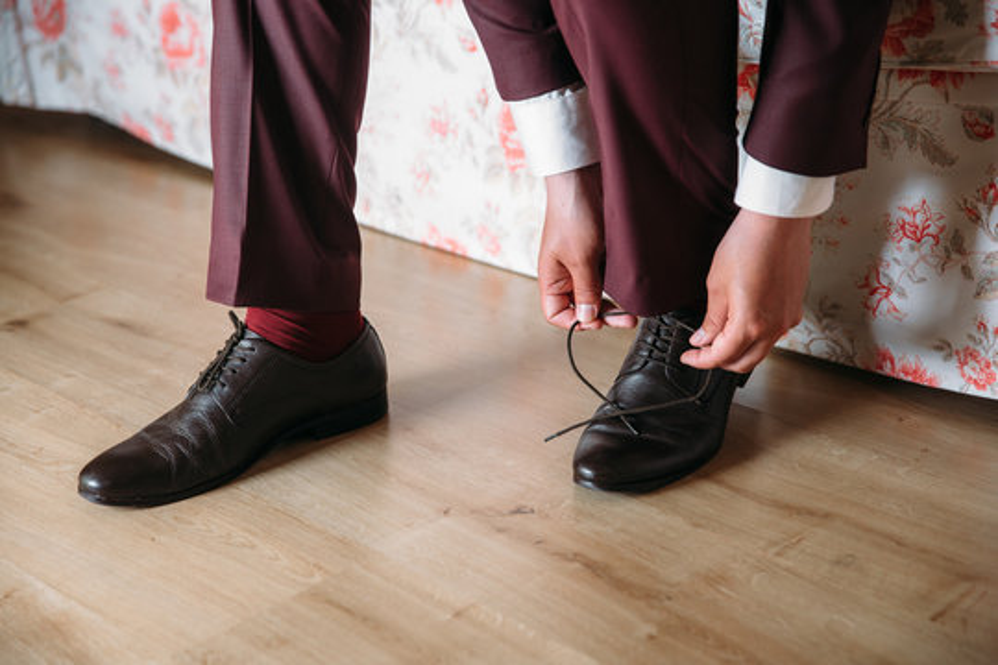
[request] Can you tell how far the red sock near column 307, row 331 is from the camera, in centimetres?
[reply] That's 133.8 centimetres.
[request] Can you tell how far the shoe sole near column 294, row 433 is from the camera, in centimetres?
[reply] That's 133.9 centimetres.
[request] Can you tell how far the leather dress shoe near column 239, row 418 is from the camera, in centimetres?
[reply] That's 129.5 centimetres.
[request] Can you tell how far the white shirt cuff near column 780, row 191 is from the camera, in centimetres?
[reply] That's 115.4 centimetres.
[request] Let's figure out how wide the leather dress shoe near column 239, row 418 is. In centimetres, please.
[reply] Around 12.2 centimetres across.
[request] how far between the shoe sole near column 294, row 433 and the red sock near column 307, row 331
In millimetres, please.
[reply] It's about 88 millimetres.
